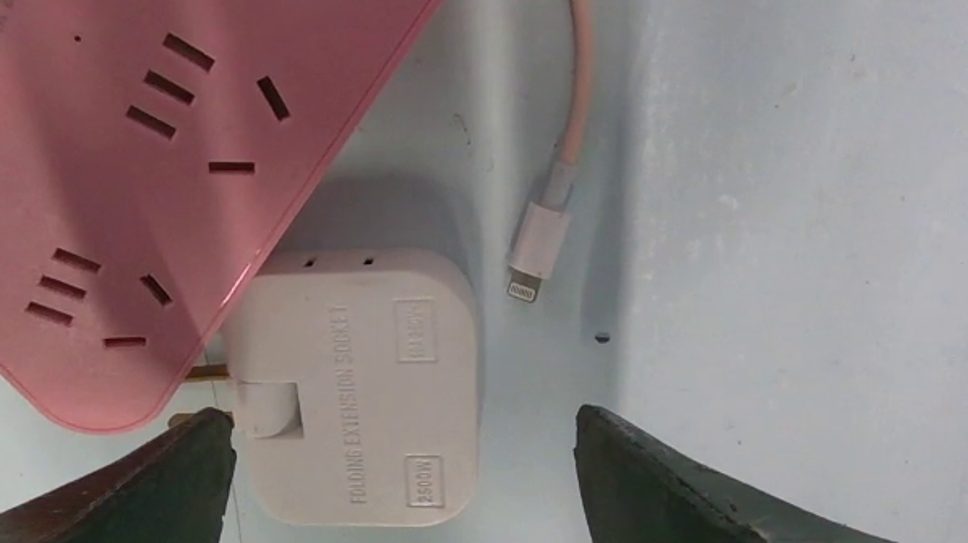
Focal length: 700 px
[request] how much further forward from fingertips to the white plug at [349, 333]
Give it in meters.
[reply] 0.011
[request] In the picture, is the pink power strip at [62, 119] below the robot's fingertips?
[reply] no
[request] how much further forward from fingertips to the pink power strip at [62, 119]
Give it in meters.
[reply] 0.015
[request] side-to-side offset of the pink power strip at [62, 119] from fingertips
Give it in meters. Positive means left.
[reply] 0.053
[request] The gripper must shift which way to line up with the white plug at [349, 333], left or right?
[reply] left
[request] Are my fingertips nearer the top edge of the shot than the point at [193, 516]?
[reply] yes
